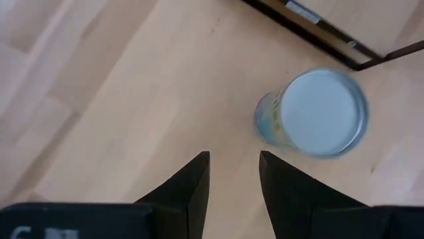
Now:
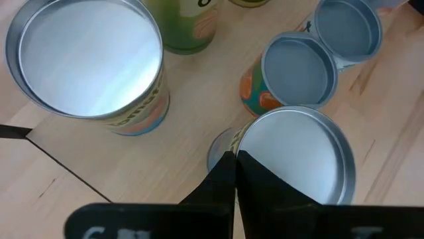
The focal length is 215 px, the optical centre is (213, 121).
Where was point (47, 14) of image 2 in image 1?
out of view
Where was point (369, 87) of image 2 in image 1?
out of view
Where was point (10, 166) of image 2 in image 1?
[180, 12]
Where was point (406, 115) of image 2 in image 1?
out of view
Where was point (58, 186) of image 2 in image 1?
[219, 26]
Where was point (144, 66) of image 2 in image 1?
out of view
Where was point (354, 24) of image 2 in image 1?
out of view
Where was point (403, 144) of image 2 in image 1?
out of view
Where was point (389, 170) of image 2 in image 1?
out of view
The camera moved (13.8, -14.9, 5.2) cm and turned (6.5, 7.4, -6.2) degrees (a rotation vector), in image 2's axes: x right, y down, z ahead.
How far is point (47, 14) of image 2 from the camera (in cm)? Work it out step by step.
Match in image 1: out of view, so can't triangulate
Depth ≈ 9.2 cm
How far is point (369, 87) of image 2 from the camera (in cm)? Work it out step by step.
Match in image 1: out of view, so can't triangulate
Depth ≈ 27.9 cm
